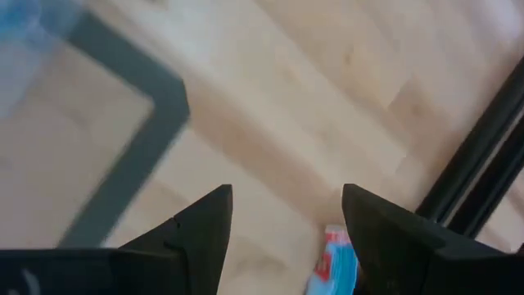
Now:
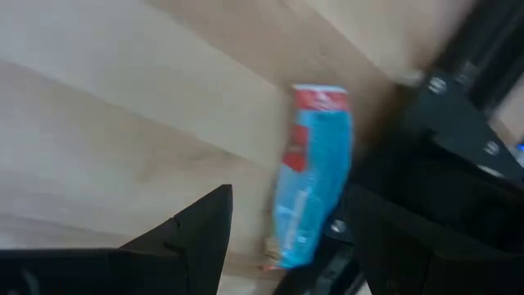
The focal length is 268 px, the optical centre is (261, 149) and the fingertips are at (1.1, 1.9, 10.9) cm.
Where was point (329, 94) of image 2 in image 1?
[344, 235]
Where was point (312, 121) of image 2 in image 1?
[334, 250]
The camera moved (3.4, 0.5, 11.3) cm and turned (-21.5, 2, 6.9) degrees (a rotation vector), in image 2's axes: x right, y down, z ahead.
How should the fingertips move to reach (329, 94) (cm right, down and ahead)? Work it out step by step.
Same point in image 1: (344, 235)
Lens distortion: small
With the camera's turn undone = (344, 235) rotated by (21.5, -2, -6.9) degrees = (334, 122)
Shift in y = 122 - 94 = 28 px
Pixels from centre = 122 - 149 = -27 px
Depth = (focal length × move down - pixels from centre × move ahead) / shift = (268 × 0.5 - (-27) × 11.3) / 28 = (134 - (-305.1)) / 28 = 439.1 / 28 = 15.7 cm
Right of the camera = (x - centre x) × depth / focal length = (329 - 261) × 15.7 / 268 = 4.0 cm
Down from the camera = (y - centre y) × depth / focal length = (94 - 149) × 15.7 / 268 = -3.2 cm
Offset = (right, down, depth) - fingertips = (4.0, -3.2, 15.7) - (1.1, 1.9, 10.9) = (2.9, -5.1, 4.8) cm
Is that point where the fingertips would close? no
